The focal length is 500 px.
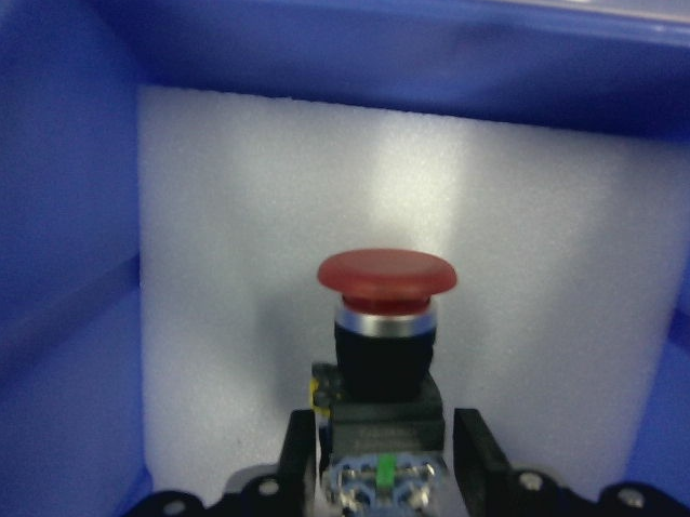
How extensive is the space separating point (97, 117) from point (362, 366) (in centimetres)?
9.2

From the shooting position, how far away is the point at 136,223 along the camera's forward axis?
157 millimetres

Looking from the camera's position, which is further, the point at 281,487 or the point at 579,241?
the point at 579,241

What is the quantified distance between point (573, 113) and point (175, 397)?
15.9 cm

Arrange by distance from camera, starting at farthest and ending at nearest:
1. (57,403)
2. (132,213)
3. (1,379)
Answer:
(132,213) → (57,403) → (1,379)

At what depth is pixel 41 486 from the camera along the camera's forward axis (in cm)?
12.3

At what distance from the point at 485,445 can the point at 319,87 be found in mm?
108

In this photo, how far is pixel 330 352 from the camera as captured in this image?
0.571 ft

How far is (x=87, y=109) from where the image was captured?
0.12 m

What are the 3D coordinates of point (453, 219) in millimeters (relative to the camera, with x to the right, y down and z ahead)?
(35, -13, 161)

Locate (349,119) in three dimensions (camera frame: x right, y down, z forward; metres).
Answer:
(0.001, -0.042, 0.154)

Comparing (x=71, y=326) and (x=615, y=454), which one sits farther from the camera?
(x=615, y=454)

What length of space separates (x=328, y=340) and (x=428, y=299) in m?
0.05

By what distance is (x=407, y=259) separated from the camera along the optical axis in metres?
0.15

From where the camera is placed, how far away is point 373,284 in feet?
0.43

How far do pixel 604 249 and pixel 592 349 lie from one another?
0.04 metres

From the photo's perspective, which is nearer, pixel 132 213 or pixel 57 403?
pixel 57 403

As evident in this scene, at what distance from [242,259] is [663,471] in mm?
153

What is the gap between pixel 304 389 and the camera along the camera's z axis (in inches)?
6.99

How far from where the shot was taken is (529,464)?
18.2 cm

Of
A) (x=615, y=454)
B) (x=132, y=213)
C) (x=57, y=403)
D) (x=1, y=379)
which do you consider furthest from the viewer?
(x=615, y=454)

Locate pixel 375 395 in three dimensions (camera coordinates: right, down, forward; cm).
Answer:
(0.8, 3.6, 13.2)

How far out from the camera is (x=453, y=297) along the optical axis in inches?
6.60
